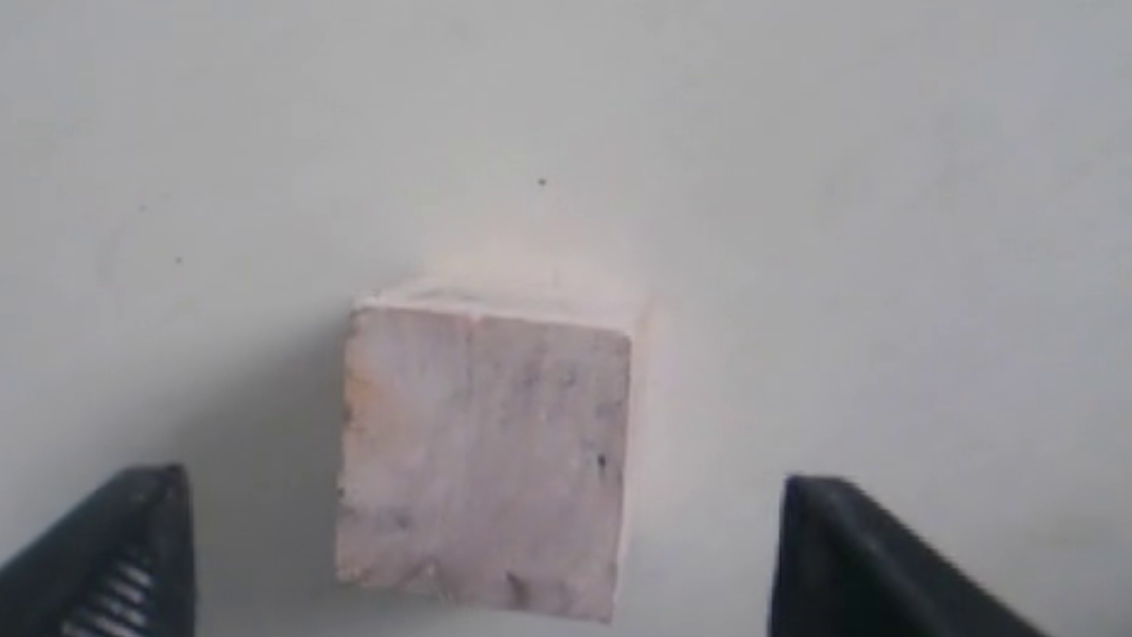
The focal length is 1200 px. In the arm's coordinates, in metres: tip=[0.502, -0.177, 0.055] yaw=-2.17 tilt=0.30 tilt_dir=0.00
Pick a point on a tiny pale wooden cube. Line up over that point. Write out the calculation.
Tiny pale wooden cube: pixel (488, 454)
Spot straight below the gripper: (542, 459)
Gap right in the image ≈ -0.006 m
Gap up in the image ≈ 0.000 m
Image right, in the arm's axes = (cos(yaw), sin(yaw)) = (cos(-2.17), sin(-2.17)) = (-0.564, -0.826)
Image up, in the arm's axes = (-sin(yaw), cos(yaw)) = (0.826, -0.564)
Move = gap right · image right + gap up · image up = -0.006 · (-0.564, -0.826) + 0.000 · (0.826, -0.564) = (0.003, 0.005) m
New position = tip + move = (0.502, -0.177) + (0.003, 0.005) = (0.505, -0.172) m
Length of the move = √(0.003² + 0.005²) = 0.006 m
Lined up already (within 0.02 m)? 0.006 < 0.02, so yes
